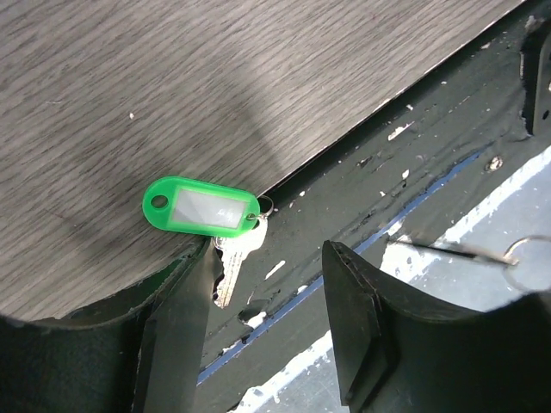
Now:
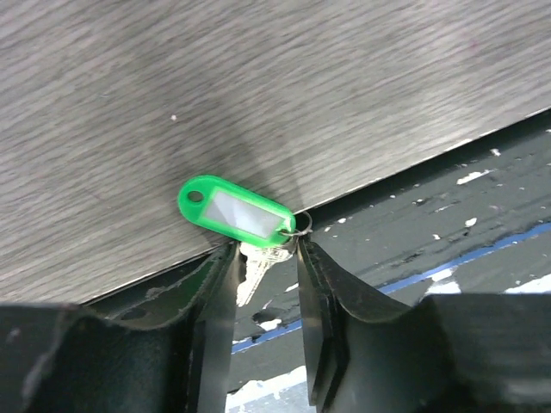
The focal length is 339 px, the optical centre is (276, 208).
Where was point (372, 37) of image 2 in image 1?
[296, 17]
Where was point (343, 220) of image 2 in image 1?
[303, 193]
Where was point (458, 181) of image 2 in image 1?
[388, 138]
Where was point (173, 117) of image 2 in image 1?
[131, 115]
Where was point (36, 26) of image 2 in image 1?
out of view
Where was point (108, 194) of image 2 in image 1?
[72, 210]
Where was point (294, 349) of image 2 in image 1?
[283, 341]
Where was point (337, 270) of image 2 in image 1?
on the gripper
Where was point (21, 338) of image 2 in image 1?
on the gripper
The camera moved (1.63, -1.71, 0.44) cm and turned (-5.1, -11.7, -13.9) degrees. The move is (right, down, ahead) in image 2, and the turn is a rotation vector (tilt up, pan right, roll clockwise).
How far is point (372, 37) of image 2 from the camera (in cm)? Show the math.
Same point in image 1: (296, 17)
Lens distortion: small
Corrected for the turn = (296, 17) rotated by (5.1, 11.7, 13.9) degrees = (425, -15)
Shift in x = 425 - 372 = 53 px
Pixels from centre = 425 - 276 = 149 px
Depth = (focal length × move right - pixels from centre × move ahead) / shift = (339 × 1.63 - 149 × 0.44) / 53 = (552.57 - 65.56) / 53 = 487.01 / 53 = 9.2 cm
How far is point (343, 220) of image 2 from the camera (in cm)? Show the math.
Same point in image 1: (303, 193)
Lens distortion: small
Corrected for the turn = (303, 193) rotated by (5.1, 11.7, 13.9) degrees = (381, 177)
Shift in y = 177 - 220 = -43 px
Pixels from centre = 177 - 208 = -31 px
Depth = (focal length × move down - pixels from centre × move ahead) / shift = (339 × (-1.71) - (-31) × 0.44) / (-43) = (-579.69 - (-13.64)) / (-43) = -566.05 / (-43) = 13.2 cm
